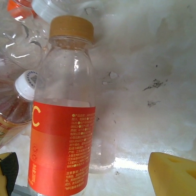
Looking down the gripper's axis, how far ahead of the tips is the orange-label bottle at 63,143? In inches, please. Around 1.2 inches.
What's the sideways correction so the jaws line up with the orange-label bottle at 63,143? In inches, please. Left by 0.6 inches.
